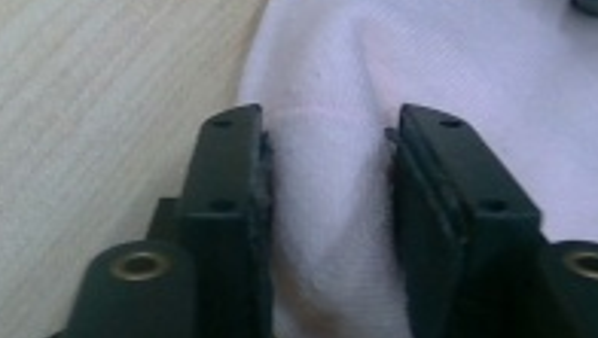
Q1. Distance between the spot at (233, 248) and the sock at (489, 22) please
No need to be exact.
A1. 0.07 m

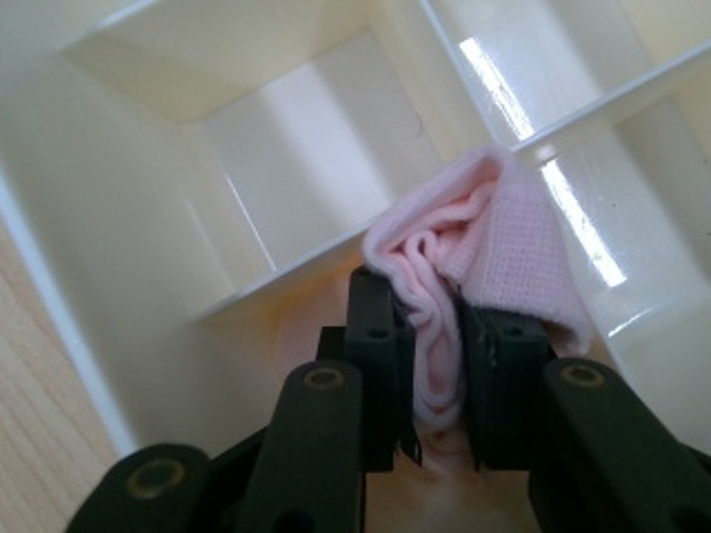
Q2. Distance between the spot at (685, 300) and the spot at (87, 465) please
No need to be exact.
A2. 0.17 m

